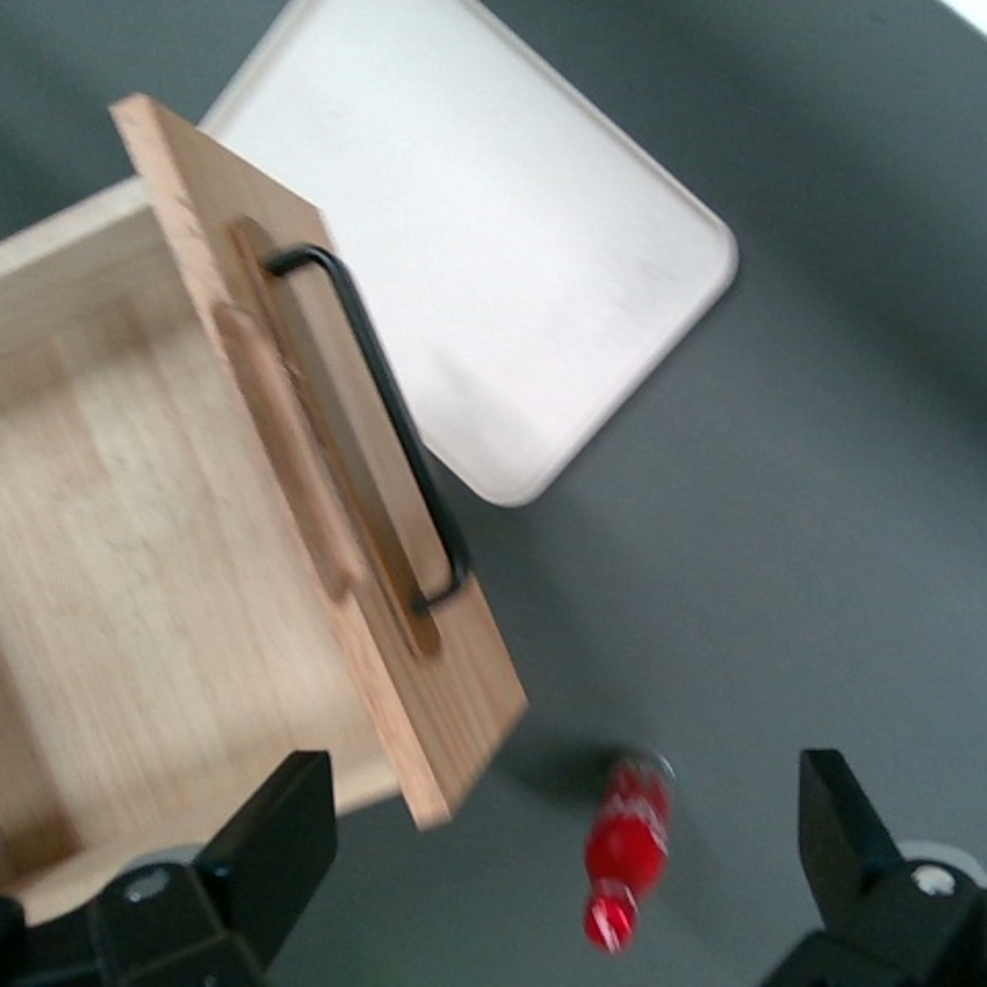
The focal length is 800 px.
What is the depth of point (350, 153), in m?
0.600
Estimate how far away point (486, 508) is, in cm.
61.5
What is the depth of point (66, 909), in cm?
30.9
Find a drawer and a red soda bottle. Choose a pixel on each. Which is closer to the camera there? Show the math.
Drawer: at (198, 545), depth ~ 36.8 cm
Red soda bottle: at (628, 837), depth ~ 49.7 cm
Depths: 36.8 < 49.7
Closer to the camera: drawer
